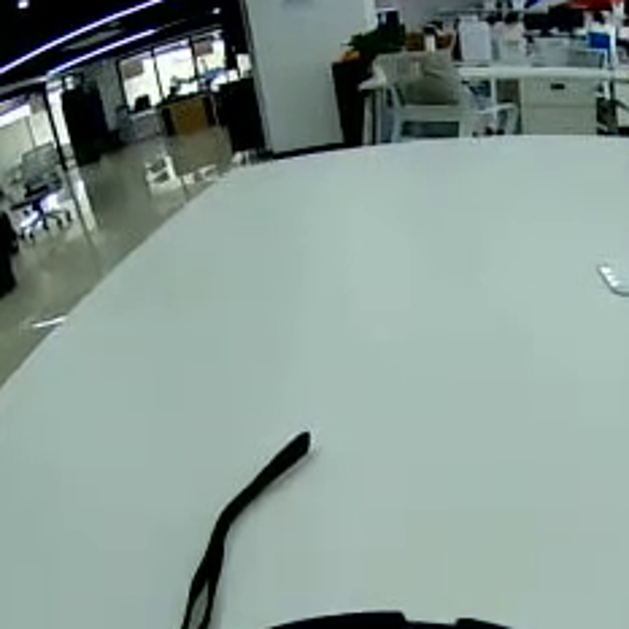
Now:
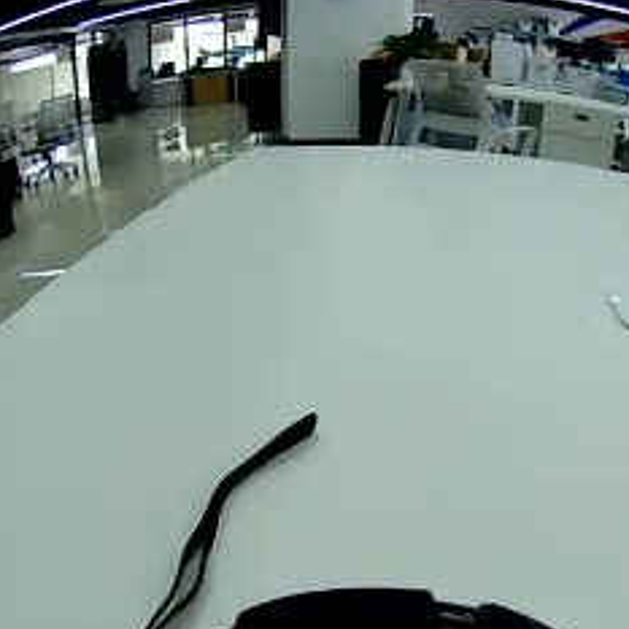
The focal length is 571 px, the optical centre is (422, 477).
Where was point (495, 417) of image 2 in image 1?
[491, 407]
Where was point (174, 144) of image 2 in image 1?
[162, 175]
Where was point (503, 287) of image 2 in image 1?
[491, 272]
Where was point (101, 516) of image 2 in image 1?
[113, 562]
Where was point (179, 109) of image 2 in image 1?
[161, 140]
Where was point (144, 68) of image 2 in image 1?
[119, 106]
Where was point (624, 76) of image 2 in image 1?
[595, 39]
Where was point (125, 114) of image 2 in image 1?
[109, 153]
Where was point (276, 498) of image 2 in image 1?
[278, 521]
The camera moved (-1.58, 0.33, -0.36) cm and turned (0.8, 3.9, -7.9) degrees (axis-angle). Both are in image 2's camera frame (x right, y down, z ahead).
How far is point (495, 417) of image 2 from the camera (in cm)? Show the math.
Same point in image 1: (491, 407)
Lens distortion: small
Corrected for the turn = (491, 407) rotated by (-0.8, -3.9, 7.9) degrees = (460, 423)
Disparity in x = 460 - 495 = -35 px
Pixels from centre = 460 - 422 = 38 px
Depth = (focal length × move right - pixels from centre × move ahead) / disparity = (571 × (-1.58) - 38 × (-0.36)) / (-35) = (-902.18 - (-13.68)) / (-35) = -888.5 / (-35) = 25.4 cm
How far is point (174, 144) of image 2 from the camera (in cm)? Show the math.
Same point in image 1: (162, 175)
Lens distortion: too large to triangulate
Estimated depth ≈ 417.0 cm
